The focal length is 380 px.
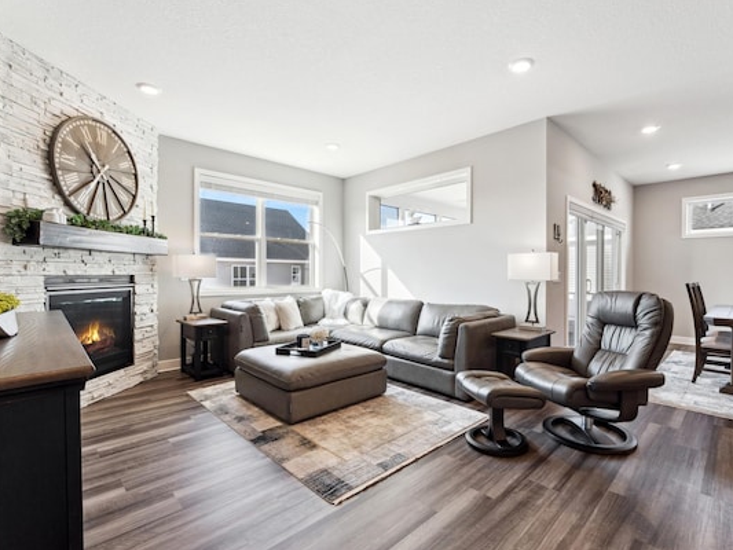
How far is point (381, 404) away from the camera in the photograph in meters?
3.35

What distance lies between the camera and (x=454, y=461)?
7.86 feet

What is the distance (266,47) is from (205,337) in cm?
295

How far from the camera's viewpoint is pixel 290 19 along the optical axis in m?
2.51

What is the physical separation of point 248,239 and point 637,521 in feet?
16.7

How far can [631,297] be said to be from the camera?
9.22ft

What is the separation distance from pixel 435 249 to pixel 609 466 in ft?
10.5

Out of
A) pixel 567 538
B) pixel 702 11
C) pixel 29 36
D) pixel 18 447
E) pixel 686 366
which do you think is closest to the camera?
pixel 18 447

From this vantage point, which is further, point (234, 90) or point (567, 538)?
point (234, 90)

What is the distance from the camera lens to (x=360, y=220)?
20.4 feet

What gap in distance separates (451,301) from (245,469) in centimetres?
319

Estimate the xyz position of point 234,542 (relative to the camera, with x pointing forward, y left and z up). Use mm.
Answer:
(1744, 588, -1205)

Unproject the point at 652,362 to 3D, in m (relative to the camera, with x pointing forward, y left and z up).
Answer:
(2.47, -1.95, -0.59)

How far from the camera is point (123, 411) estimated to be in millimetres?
3323

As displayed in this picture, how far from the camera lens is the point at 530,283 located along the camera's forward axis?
158 inches

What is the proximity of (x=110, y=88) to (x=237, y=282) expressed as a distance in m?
2.65

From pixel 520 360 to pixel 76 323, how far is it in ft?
13.6

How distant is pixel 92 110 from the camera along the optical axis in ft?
12.0

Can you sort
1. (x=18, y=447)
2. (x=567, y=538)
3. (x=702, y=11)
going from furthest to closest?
(x=702, y=11) → (x=567, y=538) → (x=18, y=447)

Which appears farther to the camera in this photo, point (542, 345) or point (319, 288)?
point (319, 288)

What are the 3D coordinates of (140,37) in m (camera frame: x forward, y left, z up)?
(2.76, 1.56, 1.66)

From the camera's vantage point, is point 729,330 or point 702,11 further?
point 729,330

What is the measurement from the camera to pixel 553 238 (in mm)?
4002
